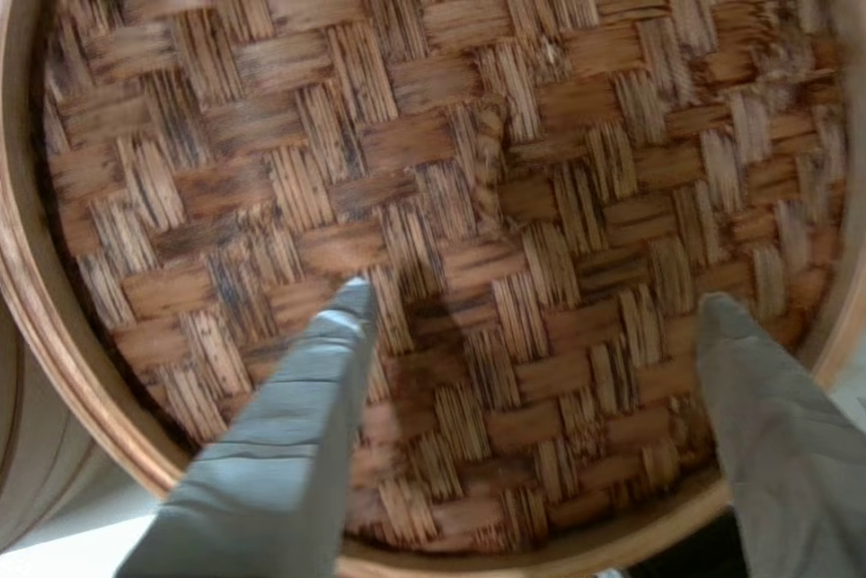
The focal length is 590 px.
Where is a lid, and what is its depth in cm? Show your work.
Pixel: (471, 224)
Edges: (75, 282), (832, 282)
Apparent size = 832 − 75 = 757 px
Real size ≈ 24.0 cm
Distance from the camera = focal length × real size / apparent size = 590 × 24.0 / 757 = 18.7 cm
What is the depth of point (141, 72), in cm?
15.9
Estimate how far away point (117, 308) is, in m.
0.167
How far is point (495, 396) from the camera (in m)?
0.187
